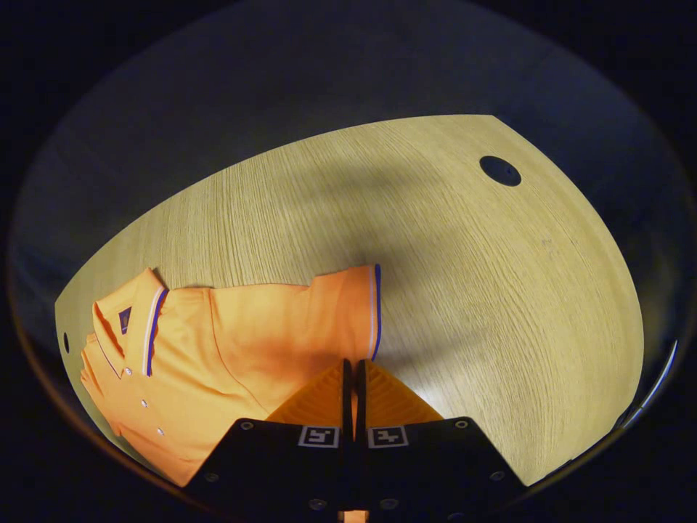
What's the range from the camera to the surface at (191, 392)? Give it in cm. 13.0 cm
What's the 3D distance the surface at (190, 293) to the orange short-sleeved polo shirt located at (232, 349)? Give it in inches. 2.7 in
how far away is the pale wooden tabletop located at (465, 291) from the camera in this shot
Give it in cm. 15.1 cm
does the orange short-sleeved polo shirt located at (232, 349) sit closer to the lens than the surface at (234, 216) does Yes
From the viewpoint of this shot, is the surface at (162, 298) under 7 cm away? No
